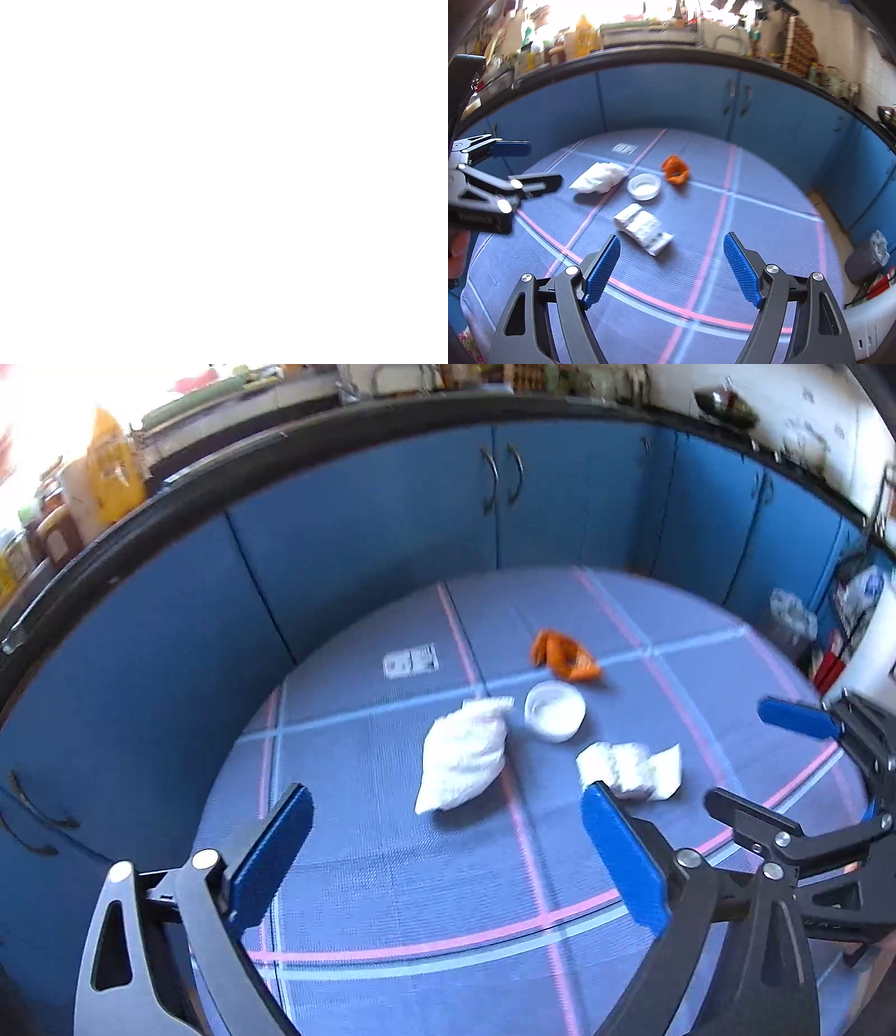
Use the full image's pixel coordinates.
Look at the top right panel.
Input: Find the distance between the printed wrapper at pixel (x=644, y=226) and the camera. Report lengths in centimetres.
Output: 17.3
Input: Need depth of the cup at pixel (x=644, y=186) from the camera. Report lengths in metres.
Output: 0.232
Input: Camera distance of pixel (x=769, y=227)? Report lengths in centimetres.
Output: 18.9
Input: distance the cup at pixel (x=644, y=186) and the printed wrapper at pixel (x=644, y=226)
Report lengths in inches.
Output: 2.9
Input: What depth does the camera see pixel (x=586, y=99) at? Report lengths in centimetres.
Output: 33.7
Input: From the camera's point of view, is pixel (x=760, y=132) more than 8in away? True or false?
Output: true
